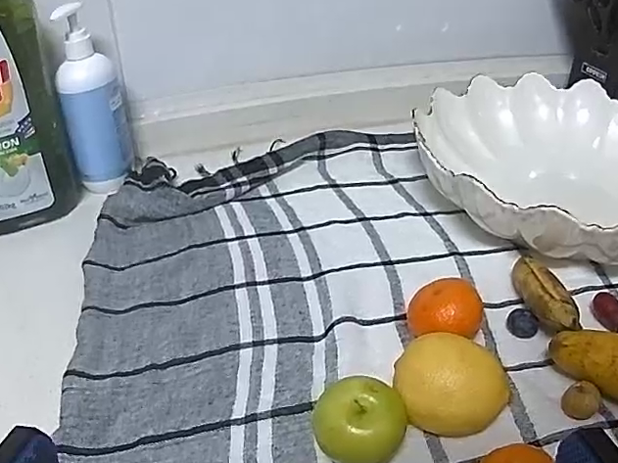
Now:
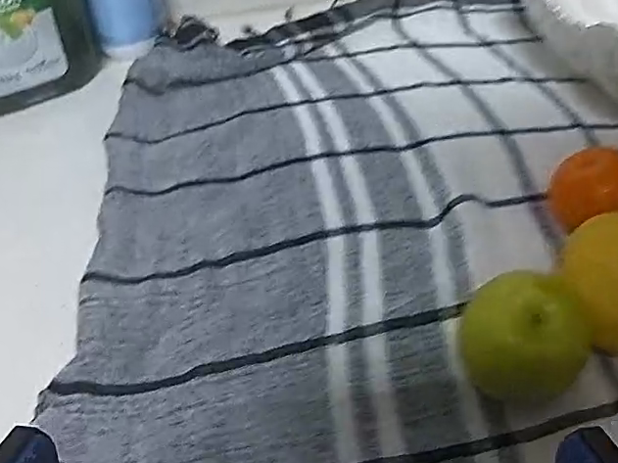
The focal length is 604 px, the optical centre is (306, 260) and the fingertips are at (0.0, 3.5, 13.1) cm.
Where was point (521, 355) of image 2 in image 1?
[347, 435]
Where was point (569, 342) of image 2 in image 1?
[385, 426]
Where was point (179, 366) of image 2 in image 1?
[130, 437]
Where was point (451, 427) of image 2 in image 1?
out of view
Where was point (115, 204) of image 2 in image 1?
[89, 318]
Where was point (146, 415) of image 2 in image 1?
out of view
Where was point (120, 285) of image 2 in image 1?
[91, 379]
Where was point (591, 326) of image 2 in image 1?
[407, 415]
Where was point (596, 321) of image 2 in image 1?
[414, 412]
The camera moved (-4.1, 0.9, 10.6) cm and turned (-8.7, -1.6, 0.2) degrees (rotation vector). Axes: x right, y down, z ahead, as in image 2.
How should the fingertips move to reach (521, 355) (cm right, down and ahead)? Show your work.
Match in image 1: (347, 435)
Lens distortion: large, but it mostly cancels out here
Corrected for the turn = (347, 435) rotated by (8.7, 1.6, -0.2) degrees = (363, 339)
Parallax in x = 363 - 521 = -158 px
Pixels from centre = 363 - 306 = 57 px
Depth = (focal length * move right - pixels from centre * move ahead) / parallax = (604 * (-4.1) - 57 * 10.6) / (-158) = (-2476.4 - 604.2) / (-158) = -3080.6 / (-158) = 19.5 cm
Right of the camera ~ 7.3 cm
Down from the camera ~ 3.2 cm
Offset = (right, down, depth) - fingertips = (7.3, 3.2, 19.5) - (0.0, 3.5, 13.1) = (7.3, -0.3, 6.4) cm
Between the fingers? no
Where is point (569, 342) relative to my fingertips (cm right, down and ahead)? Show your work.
Match in image 1: (385, 426)
Lens distortion: too large to triangulate
Estimated depth ~ 18.7 cm
Right of the camera ~ 8.8 cm
Down from the camera ~ 2.7 cm
Offset = (right, down, depth) - fingertips = (8.8, 2.7, 18.7) - (0.0, 3.5, 13.1) = (8.8, -0.8, 5.6) cm
Between the fingers? no
